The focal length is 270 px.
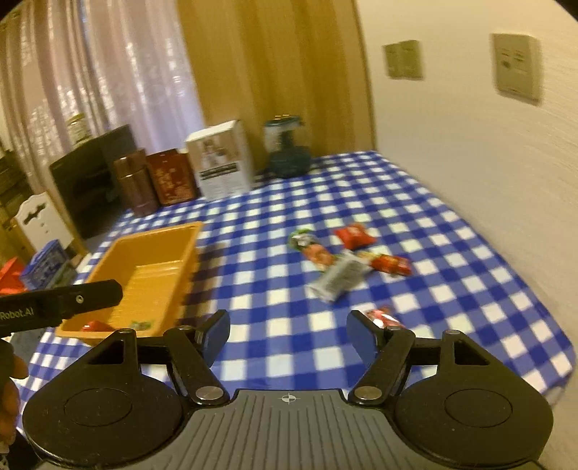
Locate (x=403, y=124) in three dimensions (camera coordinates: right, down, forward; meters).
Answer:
(0.291, -0.318, 0.582)

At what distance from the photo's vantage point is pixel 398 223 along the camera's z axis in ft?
1.53

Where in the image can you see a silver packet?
(338,277)

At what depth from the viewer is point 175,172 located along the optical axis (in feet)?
2.31

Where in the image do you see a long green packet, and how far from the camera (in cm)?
[313, 248], 41.9 cm

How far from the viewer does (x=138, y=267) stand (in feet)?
1.71

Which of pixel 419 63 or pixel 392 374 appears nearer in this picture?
pixel 392 374

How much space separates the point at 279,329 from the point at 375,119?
2.358 ft

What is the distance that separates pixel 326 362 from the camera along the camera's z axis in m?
0.28

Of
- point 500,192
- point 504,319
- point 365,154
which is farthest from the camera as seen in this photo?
point 365,154

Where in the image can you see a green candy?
(142,324)

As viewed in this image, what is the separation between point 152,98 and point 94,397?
1798mm

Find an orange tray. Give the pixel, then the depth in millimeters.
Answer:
[152,239], 499 millimeters

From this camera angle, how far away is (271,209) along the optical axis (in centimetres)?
60.6

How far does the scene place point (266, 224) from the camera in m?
0.56

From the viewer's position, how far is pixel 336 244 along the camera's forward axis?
456 mm

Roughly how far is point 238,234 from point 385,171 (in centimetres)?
41.8

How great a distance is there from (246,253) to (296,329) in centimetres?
20.3

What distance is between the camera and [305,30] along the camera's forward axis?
58.5cm

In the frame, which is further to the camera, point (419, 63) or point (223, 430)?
point (419, 63)

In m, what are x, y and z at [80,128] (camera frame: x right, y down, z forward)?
(-0.856, -0.504, 0.782)

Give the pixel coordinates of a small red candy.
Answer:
(385, 315)
